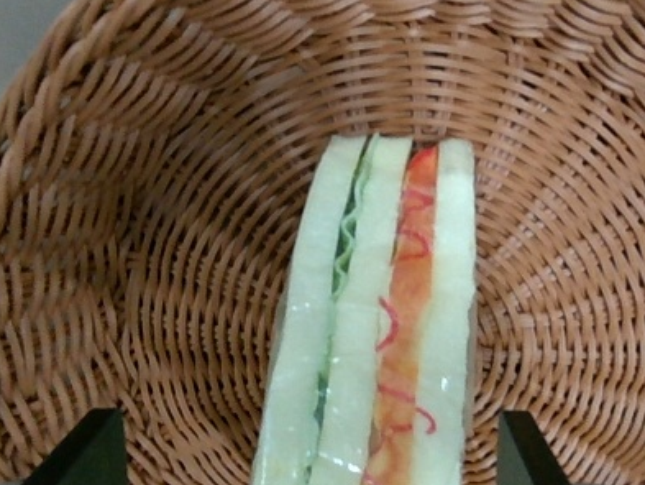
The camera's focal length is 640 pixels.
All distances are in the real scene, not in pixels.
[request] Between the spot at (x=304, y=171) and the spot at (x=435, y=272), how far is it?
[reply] roughly 6.8 cm
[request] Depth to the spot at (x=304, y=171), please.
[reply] The camera is 22.0 cm from the spot at (x=304, y=171).
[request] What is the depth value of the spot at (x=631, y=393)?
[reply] I'd estimate 23.0 cm.
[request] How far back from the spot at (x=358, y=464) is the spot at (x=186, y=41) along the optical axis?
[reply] The spot at (x=186, y=41) is 3.8 cm farther back.
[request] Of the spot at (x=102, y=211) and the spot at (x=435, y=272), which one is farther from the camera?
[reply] The spot at (x=102, y=211), by depth.
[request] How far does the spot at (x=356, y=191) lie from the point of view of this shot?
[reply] Roughly 19.0 cm from the viewpoint.
